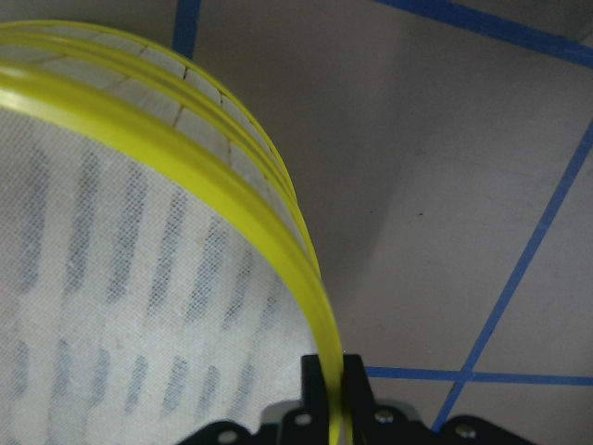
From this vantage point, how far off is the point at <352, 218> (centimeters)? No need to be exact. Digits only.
26
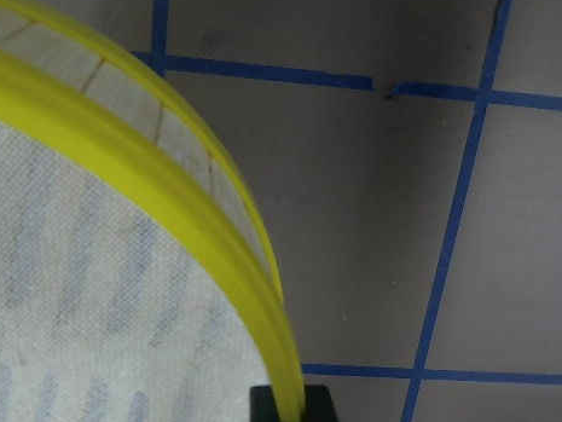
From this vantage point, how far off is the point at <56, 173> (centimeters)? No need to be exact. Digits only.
15
